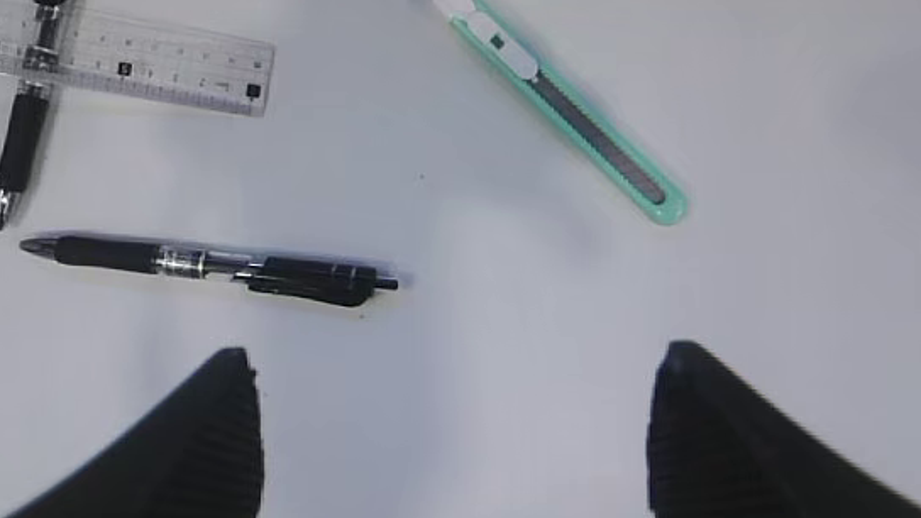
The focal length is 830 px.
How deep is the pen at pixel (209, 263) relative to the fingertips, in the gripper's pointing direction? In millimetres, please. Looks like 183mm.
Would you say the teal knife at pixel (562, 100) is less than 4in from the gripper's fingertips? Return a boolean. false
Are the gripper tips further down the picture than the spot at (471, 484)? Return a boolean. False.
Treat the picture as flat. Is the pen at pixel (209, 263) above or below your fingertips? In the picture, the pen at pixel (209, 263) is above the fingertips.
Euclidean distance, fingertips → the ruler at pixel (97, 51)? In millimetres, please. About 268mm from the ruler at pixel (97, 51).
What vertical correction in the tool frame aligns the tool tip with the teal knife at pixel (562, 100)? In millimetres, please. Go 25mm down.
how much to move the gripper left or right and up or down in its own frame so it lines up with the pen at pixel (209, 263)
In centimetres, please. Move 8.9cm left and 8.3cm down.
